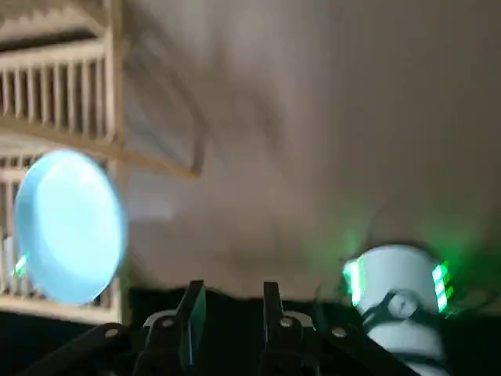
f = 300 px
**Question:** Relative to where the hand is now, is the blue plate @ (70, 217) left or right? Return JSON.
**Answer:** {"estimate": "left"}

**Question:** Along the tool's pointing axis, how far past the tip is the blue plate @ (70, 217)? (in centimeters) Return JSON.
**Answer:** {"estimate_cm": 23.0}

